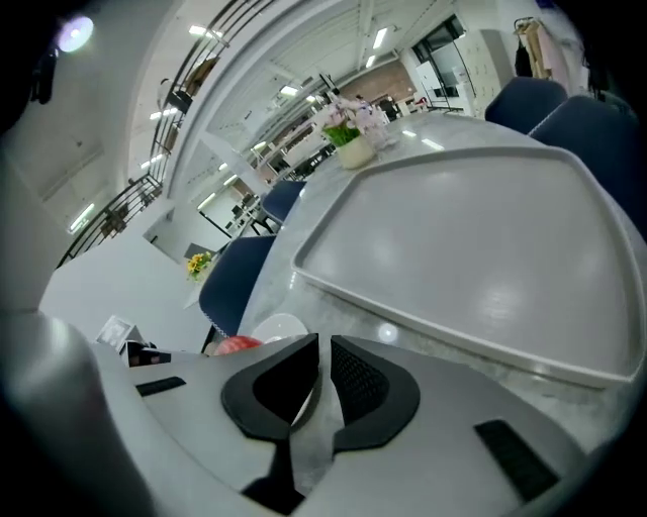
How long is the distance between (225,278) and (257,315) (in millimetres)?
223

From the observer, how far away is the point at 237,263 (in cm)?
45.4

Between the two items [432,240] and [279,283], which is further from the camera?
[279,283]

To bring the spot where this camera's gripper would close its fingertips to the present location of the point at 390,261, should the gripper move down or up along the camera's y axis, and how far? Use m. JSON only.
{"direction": "up", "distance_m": 0.055}

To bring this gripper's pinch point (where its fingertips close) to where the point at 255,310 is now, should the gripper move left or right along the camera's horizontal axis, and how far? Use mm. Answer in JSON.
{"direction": "left", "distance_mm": 133}

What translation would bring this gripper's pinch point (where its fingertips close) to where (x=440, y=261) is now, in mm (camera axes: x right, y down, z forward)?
(113, -55, 14)

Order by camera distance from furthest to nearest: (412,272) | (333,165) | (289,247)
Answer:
(333,165), (289,247), (412,272)

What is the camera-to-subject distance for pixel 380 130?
1.060 feet

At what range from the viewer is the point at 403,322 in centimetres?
11.0

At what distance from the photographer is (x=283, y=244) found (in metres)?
0.392

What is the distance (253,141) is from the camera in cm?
224.3

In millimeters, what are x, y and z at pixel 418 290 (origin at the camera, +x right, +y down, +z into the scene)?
(82, 24, 121)

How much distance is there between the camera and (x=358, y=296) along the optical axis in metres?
0.129

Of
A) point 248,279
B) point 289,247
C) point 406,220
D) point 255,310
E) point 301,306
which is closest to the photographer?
point 406,220

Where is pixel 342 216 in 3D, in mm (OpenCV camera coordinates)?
(32, -83, 263)

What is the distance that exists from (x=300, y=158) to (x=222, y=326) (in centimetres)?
268.5

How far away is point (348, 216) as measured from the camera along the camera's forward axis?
253mm

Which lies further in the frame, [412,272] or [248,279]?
[248,279]

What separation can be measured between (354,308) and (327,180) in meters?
0.511

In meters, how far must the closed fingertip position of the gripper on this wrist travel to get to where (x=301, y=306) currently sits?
0.112

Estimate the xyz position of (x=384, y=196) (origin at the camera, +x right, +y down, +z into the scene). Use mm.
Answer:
(98, -109, 227)

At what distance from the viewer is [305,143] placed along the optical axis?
6.707 ft

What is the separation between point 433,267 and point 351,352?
10.4 centimetres

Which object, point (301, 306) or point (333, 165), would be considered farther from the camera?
point (333, 165)

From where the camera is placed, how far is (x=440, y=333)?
0.294 ft

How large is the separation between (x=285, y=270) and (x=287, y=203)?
0.490m

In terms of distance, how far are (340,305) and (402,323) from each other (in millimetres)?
78
